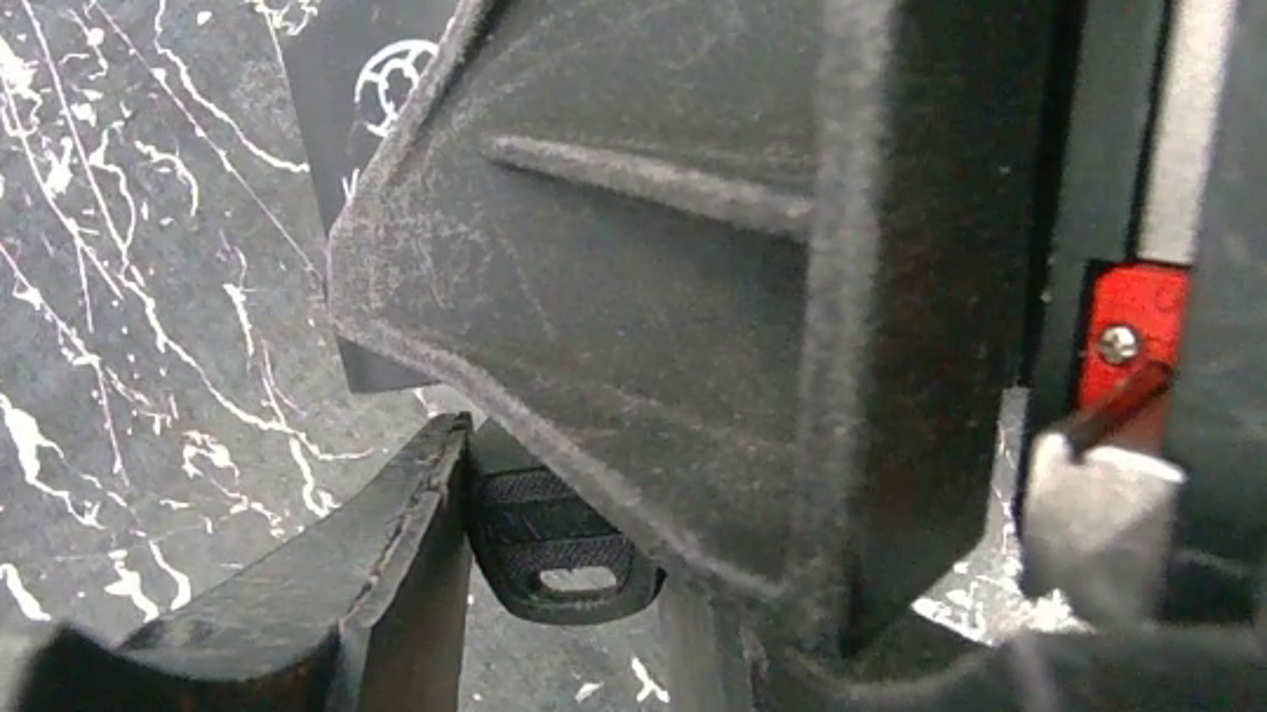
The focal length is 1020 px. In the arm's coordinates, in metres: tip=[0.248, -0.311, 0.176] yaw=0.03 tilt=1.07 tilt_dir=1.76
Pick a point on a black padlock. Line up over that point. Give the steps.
Black padlock: pixel (358, 55)
Where the gripper would land: (720, 471)
Offset right in the image ≈ -0.014 m
Offset up in the image ≈ 0.044 m
Image right, in the arm's axes = (cos(yaw), sin(yaw)) = (cos(0.03), sin(0.03)) = (1.000, 0.030)
Image up, in the arm's axes = (-sin(yaw), cos(yaw)) = (-0.030, 1.000)
Move = offset right × image right + offset up × image up = -0.014 × (1.000, 0.030) + 0.044 × (-0.030, 1.000) = (-0.015, 0.044) m
Target = tip + move = (0.248, -0.311) + (-0.015, 0.044) = (0.233, -0.267) m
Length of the move = √((-0.015)² + 0.044²) = 0.046 m
Lined up already (within 0.02 m)? 0.046 ≥ 0.02, so no
